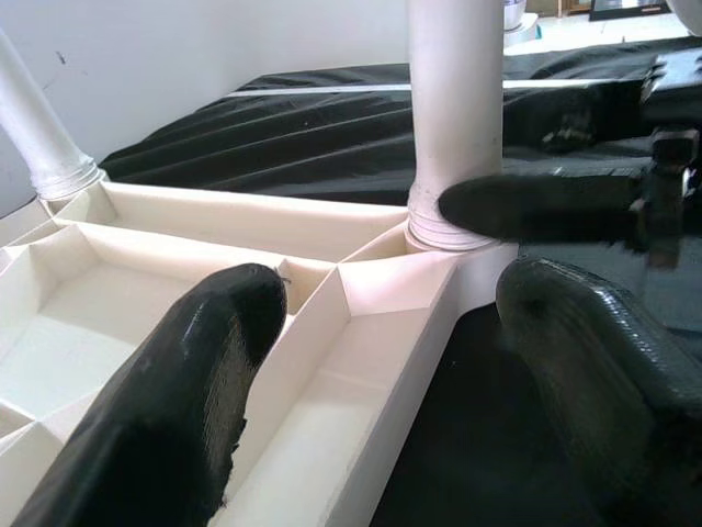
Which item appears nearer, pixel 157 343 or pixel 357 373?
pixel 157 343

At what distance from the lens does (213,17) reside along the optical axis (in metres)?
0.81

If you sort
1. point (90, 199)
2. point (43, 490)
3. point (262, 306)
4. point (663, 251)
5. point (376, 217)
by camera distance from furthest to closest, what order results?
point (90, 199) > point (376, 217) > point (663, 251) > point (262, 306) > point (43, 490)

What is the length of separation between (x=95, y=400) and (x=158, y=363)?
0.035 feet

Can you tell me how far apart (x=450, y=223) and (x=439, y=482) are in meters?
0.10

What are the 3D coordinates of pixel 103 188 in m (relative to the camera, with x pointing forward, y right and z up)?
(0.357, -0.201, 0.060)

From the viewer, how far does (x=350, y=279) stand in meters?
0.21

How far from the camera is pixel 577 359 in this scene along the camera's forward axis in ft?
0.23

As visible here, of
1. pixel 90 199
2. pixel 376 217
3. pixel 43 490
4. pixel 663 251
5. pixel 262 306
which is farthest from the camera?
pixel 90 199

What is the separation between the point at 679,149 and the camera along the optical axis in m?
0.14

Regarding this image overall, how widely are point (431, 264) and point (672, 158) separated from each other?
0.305 feet

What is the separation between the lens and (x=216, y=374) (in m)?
0.07

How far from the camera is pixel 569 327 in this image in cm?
7.4

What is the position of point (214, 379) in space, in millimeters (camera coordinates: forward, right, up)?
(64, -20, -17)

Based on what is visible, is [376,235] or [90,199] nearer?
[376,235]

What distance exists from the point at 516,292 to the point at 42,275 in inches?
12.69

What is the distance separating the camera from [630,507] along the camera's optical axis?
0.06 metres

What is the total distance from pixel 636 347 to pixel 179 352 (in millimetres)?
64

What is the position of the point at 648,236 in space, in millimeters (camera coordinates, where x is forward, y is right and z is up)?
(141, 93, 8)

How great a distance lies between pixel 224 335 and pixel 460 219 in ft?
0.43

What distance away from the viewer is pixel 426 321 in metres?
0.19

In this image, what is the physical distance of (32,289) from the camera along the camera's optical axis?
0.962 feet
